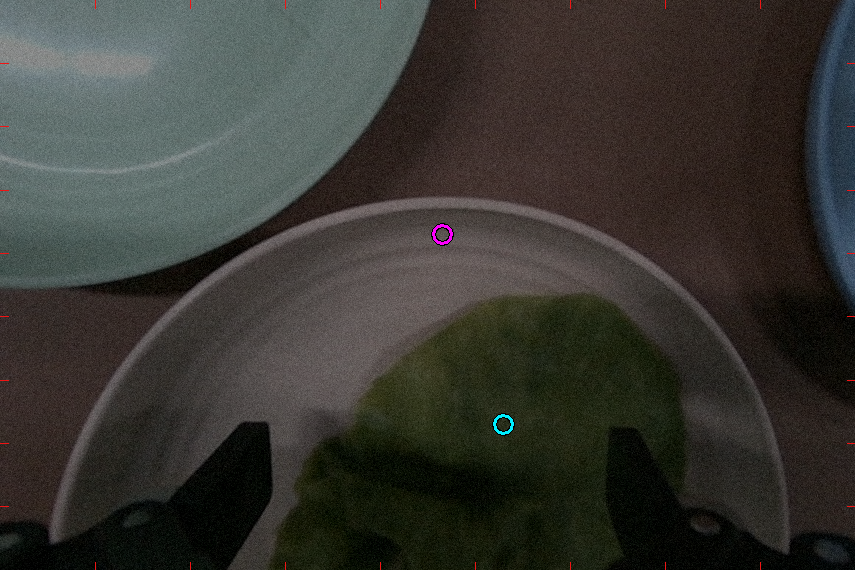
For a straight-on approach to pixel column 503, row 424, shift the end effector 1.8 centimeters right and 1.1 centimeters up.
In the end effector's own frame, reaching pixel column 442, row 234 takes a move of 0.1 centimeters right, 6.4 centimeters up and 0.5 centimeters back.
